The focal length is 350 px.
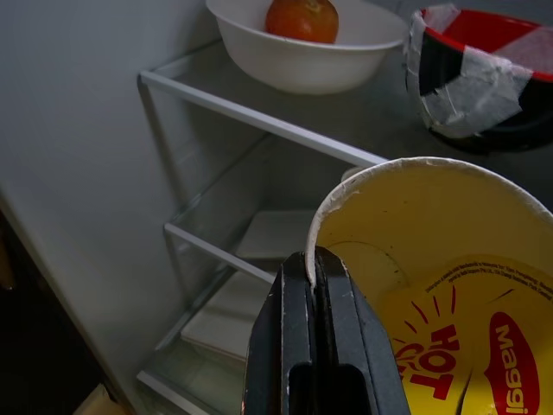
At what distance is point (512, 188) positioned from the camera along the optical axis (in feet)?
0.349

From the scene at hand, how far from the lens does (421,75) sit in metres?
0.222

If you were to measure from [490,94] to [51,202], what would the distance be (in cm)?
30.4

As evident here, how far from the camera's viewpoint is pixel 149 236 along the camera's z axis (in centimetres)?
39.5

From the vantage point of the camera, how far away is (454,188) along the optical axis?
0.114m

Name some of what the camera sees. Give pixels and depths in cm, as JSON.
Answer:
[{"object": "yellow Maggi noodle cup", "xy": [432, 259], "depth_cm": 14.1}, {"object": "white bowl", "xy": [302, 53], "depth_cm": 23.2}, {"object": "red-and-black taped bowl", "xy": [484, 70], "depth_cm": 19.0}]

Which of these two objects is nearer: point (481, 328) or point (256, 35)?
point (481, 328)

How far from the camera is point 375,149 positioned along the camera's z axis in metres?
0.268

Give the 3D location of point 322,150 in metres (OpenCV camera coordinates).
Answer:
(0.032, -0.037, 0.237)

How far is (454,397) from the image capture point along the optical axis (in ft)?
0.406

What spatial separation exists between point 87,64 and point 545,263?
0.282 metres

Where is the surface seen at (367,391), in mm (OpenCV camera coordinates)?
(16, 32, 60)

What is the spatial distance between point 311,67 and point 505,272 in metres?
0.179

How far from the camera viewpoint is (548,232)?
10.6cm

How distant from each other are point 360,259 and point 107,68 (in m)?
0.233

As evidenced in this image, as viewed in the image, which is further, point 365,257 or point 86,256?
point 86,256

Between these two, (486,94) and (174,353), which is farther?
(174,353)

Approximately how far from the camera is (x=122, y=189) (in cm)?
32.7
